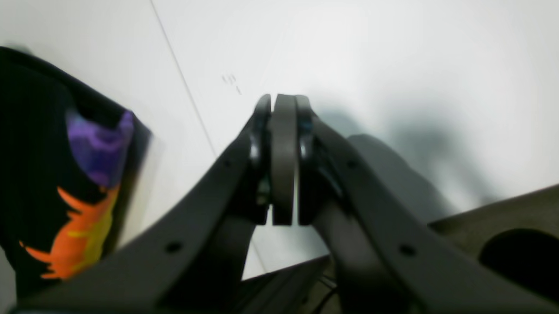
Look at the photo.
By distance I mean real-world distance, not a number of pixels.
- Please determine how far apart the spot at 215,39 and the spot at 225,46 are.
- 0.4 inches
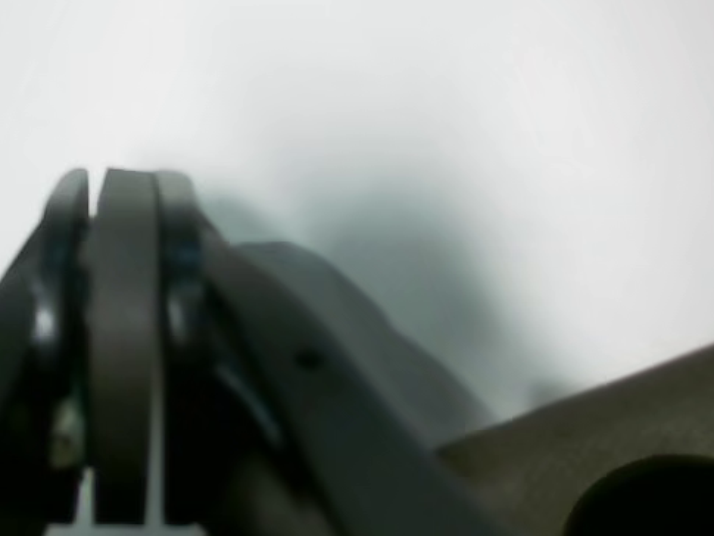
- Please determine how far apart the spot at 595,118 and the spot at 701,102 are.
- 0.6 inches
